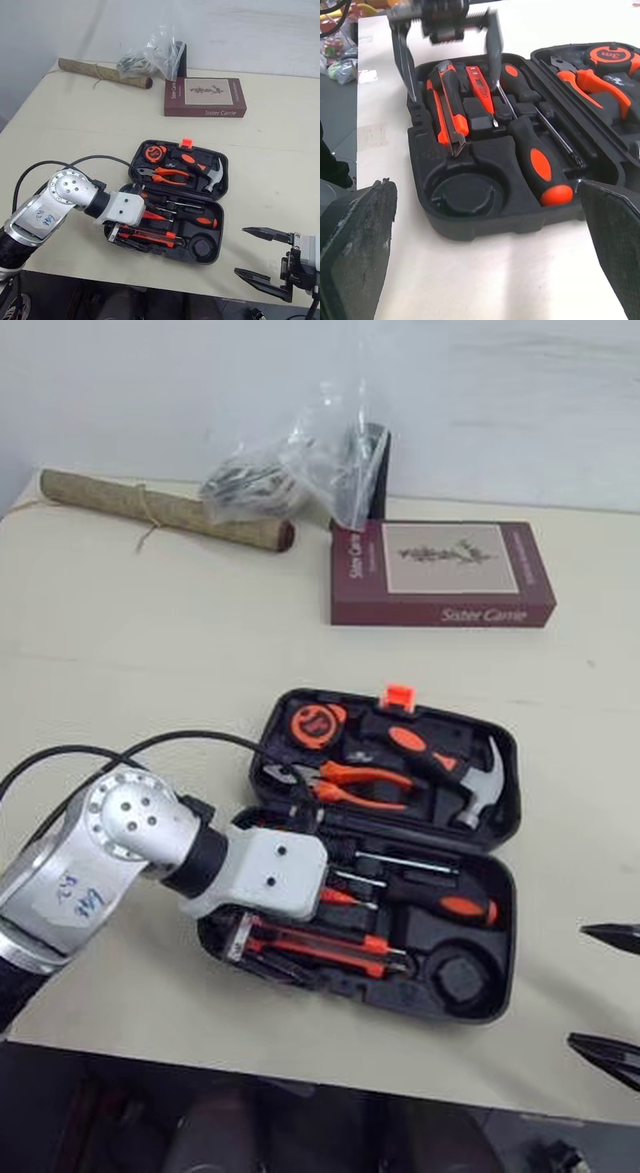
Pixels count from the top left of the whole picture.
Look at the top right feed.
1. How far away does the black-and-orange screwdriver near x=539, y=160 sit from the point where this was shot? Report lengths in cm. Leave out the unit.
19.7
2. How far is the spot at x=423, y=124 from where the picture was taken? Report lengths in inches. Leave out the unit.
9.1
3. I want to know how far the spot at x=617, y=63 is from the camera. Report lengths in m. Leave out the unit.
0.307
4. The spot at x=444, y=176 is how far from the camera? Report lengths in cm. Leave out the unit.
19.9
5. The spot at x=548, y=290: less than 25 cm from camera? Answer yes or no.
yes
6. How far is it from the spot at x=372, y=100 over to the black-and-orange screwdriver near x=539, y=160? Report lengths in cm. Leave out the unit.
23.3
